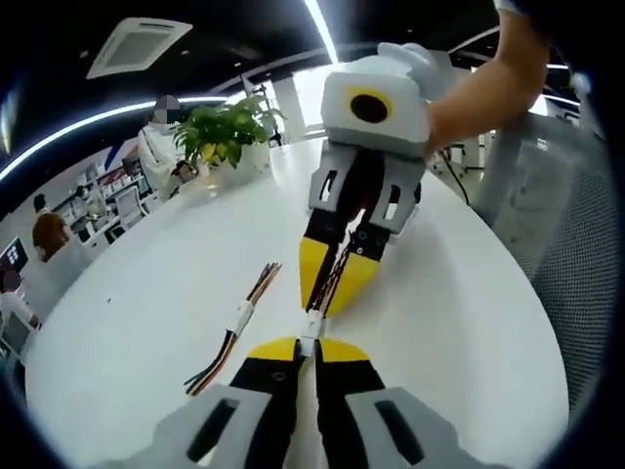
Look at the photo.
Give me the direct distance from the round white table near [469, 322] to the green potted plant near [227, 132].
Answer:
69.1 cm
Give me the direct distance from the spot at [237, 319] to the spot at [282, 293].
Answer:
4.9 cm
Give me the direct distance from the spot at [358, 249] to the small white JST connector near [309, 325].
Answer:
6.1 cm
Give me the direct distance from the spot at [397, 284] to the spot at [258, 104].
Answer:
67.6 cm
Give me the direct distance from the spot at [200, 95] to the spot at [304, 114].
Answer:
291.3 cm
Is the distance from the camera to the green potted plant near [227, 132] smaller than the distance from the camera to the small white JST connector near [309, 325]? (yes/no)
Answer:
No
